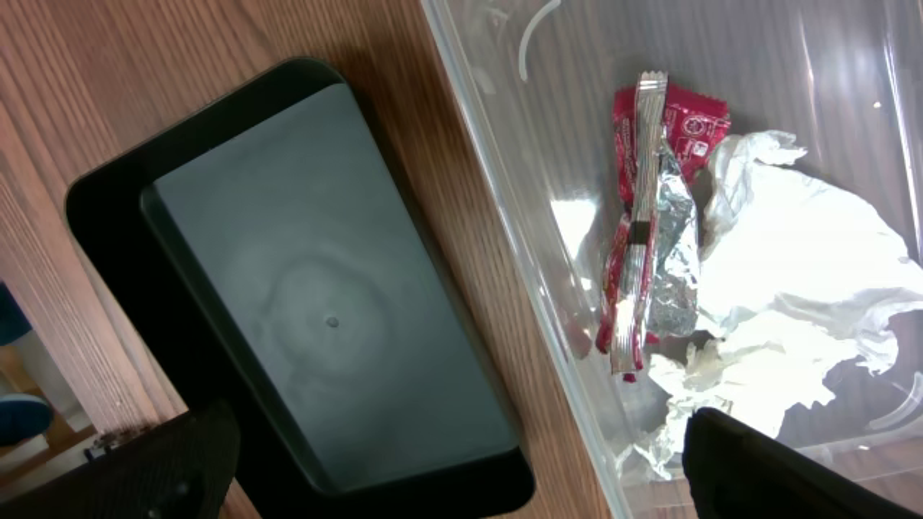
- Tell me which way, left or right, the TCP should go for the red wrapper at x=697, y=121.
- Pretty sure it's right.
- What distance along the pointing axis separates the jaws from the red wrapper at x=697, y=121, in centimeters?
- Estimated 13.0 cm.
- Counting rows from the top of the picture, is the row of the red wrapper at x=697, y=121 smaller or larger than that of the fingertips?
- The row number is smaller for the red wrapper at x=697, y=121.
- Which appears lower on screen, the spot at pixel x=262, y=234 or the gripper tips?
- In the photo, the gripper tips appear lower than the spot at pixel x=262, y=234.
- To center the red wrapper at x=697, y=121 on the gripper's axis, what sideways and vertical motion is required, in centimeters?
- It's 9.8 cm to the right and 3.9 cm up in the gripper's frame.
